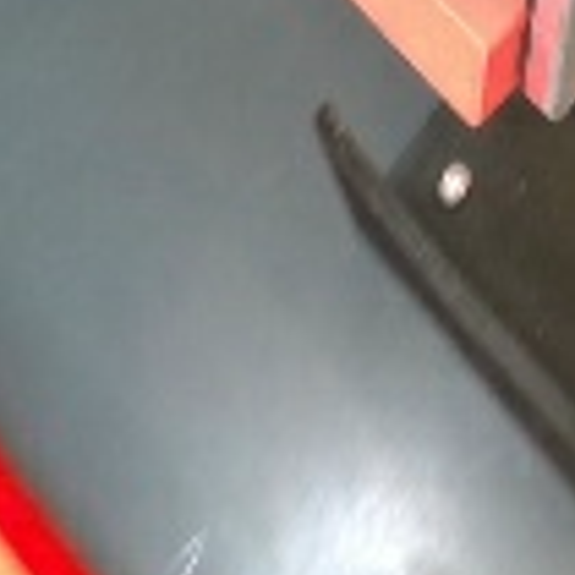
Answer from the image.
For this image, determine the depth of the spot at (101, 484). Use cm. Roughly is fine. Answer: 32
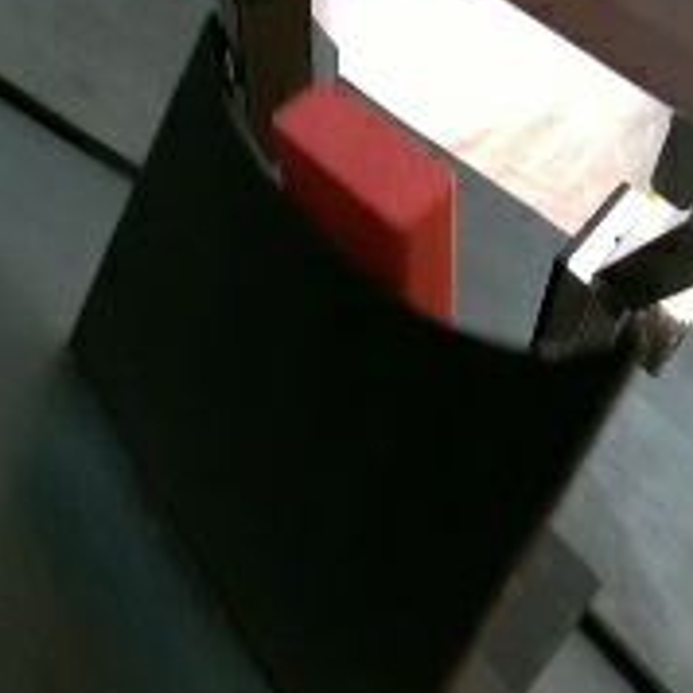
For this image, determine the depth of the spot at (550, 414). Use cm. Roughly is fine. Answer: 9
